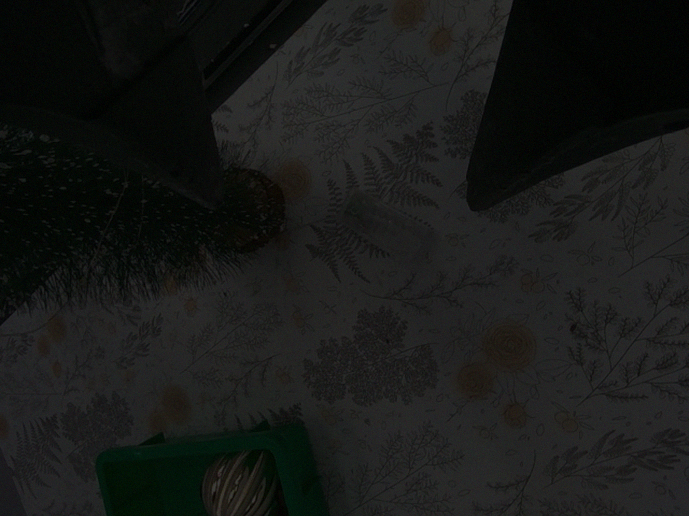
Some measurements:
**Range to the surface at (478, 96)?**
32.6 cm.

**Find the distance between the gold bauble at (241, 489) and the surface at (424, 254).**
25.6 cm.

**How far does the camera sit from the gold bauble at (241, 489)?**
35.8 cm.

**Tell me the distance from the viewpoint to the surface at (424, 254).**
35.1 cm.

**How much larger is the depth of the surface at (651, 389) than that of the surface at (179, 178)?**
18.1 cm.

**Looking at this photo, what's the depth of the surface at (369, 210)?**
35.0 cm.

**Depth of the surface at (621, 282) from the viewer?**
29.5 cm.

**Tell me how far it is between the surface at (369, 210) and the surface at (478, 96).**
12.3 cm.

